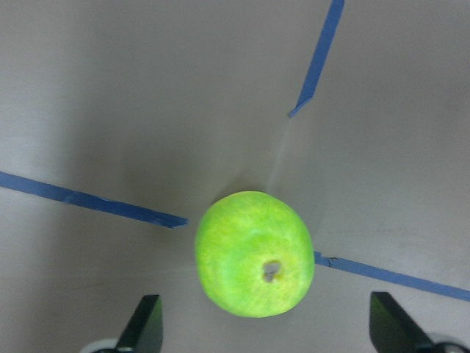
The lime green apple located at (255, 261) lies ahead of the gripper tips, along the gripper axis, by 0.04 meters.
